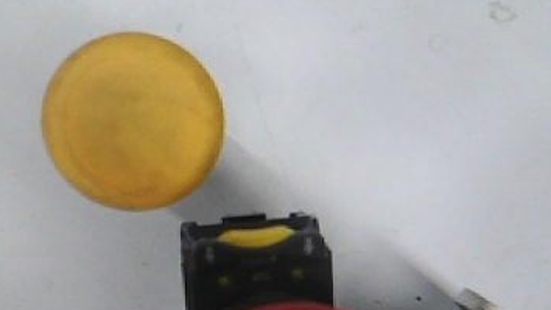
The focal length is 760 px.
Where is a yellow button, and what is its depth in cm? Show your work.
Pixel: (133, 120)
Edges: (42, 121), (223, 121)
Size in the image = 223 - 42 = 181 px
Physical size ~ 3.8 cm
Distance from the camera = focal length * physical size / size in the image = 760 * 3.8 / 181 = 16.0 cm
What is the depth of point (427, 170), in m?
0.259
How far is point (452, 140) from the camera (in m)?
0.259
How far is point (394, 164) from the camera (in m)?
0.256
